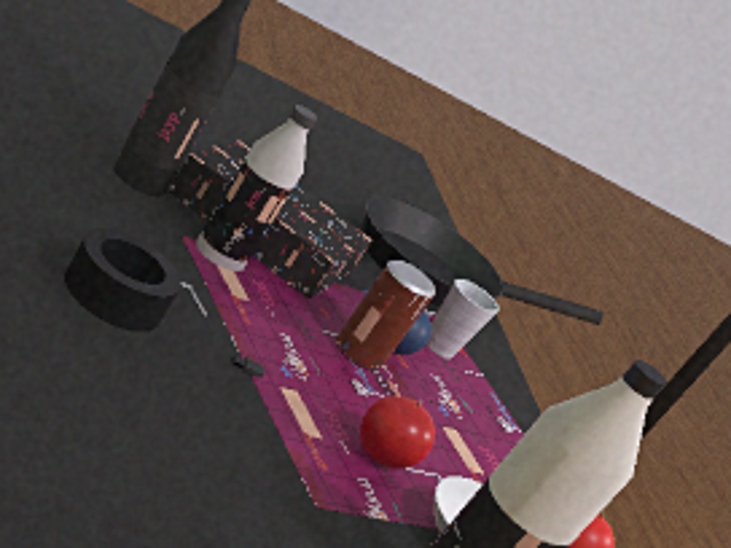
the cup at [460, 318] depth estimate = 1.62 m
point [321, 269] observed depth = 1.55 m
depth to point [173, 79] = 1.50 m
